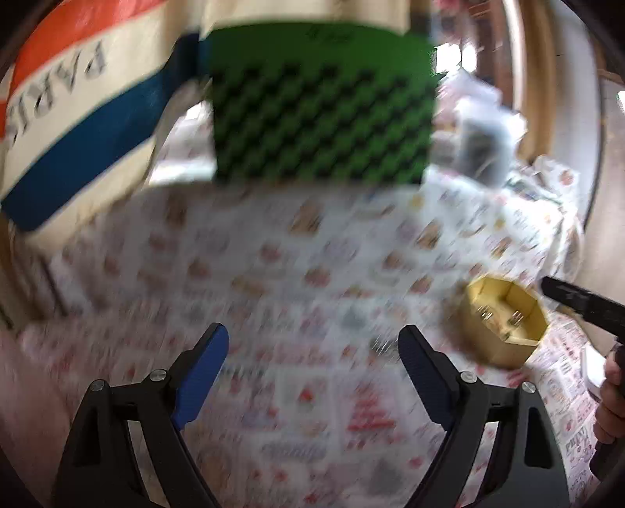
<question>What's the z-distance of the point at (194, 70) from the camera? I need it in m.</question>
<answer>0.12</answer>
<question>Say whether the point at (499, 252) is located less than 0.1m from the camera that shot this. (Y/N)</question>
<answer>N.</answer>
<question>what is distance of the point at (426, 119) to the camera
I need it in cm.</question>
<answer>15</answer>
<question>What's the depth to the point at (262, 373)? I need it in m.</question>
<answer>0.19</answer>
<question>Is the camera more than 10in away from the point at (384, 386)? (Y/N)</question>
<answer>N.</answer>
